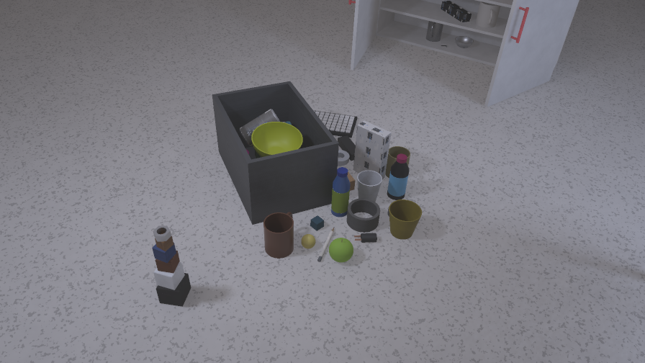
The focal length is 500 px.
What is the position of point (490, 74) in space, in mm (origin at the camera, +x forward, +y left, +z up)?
(2216, -744, 473)

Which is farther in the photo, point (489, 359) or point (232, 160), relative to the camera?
point (232, 160)

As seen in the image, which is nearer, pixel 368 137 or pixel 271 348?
pixel 271 348

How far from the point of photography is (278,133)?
1536 mm

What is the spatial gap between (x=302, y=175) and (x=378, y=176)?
0.243 metres

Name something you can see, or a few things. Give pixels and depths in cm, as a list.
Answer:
- box [371,148]: 154.4 cm
- cube [164,254]: 110.8 cm
- nut [162,230]: 110.9 cm

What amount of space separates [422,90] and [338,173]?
0.868 metres

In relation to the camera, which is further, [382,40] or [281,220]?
[382,40]

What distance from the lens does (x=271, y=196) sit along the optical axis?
139.6 centimetres

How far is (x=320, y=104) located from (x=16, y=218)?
1.100 meters

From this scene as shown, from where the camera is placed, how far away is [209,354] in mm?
1111

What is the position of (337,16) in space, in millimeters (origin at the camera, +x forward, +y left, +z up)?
(2686, -83, 886)

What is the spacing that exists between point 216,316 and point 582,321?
2.893 feet

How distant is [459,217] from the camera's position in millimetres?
1488

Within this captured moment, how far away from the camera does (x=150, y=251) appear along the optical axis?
52.82 inches

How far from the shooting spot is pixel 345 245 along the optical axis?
1302 mm

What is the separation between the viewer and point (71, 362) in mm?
1085

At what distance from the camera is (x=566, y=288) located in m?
1.292
